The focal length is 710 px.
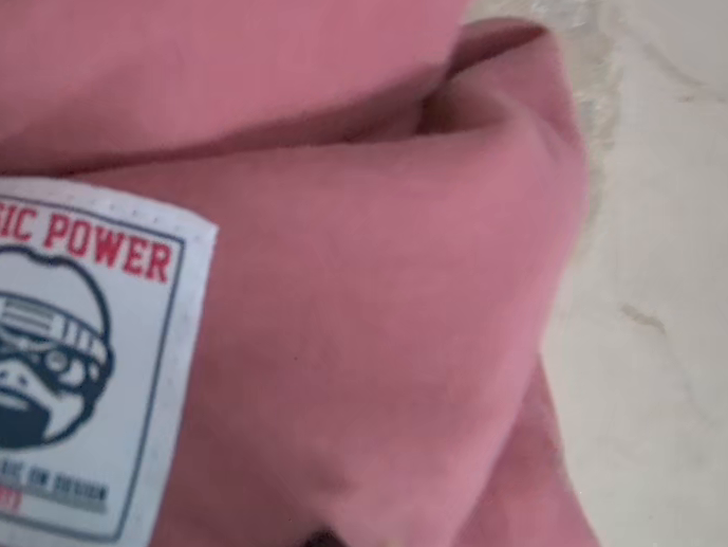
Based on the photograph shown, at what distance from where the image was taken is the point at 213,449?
0.098 meters

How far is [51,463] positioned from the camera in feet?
0.280

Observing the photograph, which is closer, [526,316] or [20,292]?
[20,292]

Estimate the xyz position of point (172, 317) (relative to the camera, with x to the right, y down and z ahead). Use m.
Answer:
(-0.026, 0.006, 0.096)

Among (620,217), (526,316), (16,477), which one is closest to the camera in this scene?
(16,477)

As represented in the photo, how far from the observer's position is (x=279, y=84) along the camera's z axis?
0.372ft

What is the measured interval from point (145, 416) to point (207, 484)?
0.49 inches

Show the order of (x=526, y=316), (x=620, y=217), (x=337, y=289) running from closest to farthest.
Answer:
(x=337, y=289), (x=526, y=316), (x=620, y=217)

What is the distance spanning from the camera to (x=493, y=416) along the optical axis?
126 millimetres

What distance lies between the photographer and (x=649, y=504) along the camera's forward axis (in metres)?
0.260

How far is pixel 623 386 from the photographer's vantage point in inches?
10.18

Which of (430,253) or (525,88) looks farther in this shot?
(525,88)

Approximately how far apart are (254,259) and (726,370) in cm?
21.6

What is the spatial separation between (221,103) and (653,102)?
0.662 feet

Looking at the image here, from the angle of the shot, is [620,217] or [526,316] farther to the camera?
[620,217]

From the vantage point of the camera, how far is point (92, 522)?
3.43 inches

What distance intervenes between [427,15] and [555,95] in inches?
1.26

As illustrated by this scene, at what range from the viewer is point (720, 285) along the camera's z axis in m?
0.284

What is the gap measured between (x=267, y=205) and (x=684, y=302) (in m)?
0.199

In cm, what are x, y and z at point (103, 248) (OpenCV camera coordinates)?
(-3.5, -0.3, 9.3)

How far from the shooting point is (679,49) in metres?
0.284

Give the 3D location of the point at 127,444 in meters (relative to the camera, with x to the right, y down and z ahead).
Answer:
(-0.030, 0.021, 0.090)

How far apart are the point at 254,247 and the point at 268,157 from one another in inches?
0.56
